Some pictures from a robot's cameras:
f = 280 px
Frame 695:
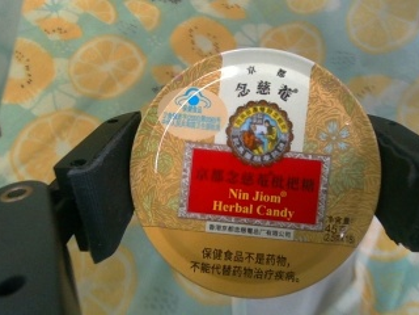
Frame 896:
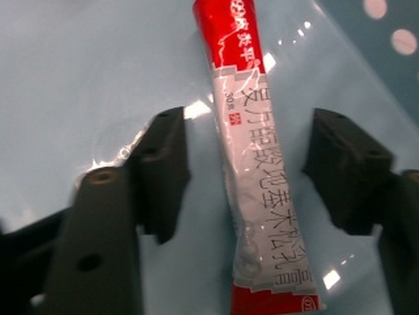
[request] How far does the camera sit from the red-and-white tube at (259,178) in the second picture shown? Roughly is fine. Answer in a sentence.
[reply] It's roughly 9 cm from the lens.
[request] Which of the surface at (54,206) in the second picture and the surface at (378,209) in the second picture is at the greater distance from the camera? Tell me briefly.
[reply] The surface at (54,206) in the second picture, I'd say.
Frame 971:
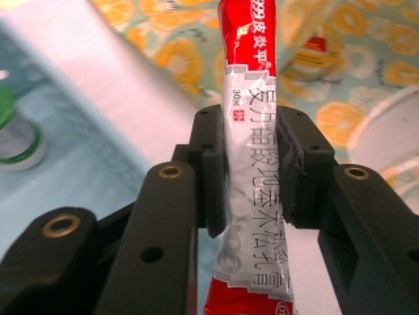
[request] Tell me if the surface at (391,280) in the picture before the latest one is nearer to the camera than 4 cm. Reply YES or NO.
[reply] NO
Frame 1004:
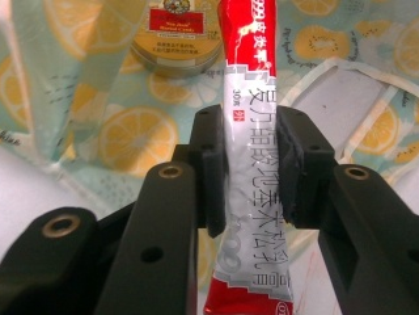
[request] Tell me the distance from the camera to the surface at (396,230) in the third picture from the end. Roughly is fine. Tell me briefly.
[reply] 6 cm, roughly.
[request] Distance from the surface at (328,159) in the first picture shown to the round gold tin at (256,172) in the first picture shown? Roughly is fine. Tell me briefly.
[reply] Roughly 2 cm.
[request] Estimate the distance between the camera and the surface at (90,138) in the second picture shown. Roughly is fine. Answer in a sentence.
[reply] Its depth is about 11 cm.
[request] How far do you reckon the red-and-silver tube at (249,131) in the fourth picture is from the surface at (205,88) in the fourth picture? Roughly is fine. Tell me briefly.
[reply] About 12 cm.
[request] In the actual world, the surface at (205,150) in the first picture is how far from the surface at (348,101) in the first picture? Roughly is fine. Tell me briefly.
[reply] Somewhere around 4 cm.
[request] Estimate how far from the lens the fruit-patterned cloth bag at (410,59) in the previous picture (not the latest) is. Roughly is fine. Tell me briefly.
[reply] Close to 30 cm.
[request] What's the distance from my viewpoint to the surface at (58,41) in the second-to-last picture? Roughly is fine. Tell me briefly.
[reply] Approximately 28 cm.
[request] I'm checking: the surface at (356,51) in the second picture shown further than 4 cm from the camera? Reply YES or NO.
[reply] YES
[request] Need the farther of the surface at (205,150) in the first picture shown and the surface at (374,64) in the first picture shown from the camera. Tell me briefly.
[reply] Farther: the surface at (374,64) in the first picture shown
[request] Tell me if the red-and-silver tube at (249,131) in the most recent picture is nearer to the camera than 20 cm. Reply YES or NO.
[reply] YES
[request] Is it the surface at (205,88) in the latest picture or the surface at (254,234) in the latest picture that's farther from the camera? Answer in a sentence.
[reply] The surface at (205,88) in the latest picture, it's more distant.
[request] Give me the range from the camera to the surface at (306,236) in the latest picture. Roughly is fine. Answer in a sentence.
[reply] It's roughly 18 cm from the lens.
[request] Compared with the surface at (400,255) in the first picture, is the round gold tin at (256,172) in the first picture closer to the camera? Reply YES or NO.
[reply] YES
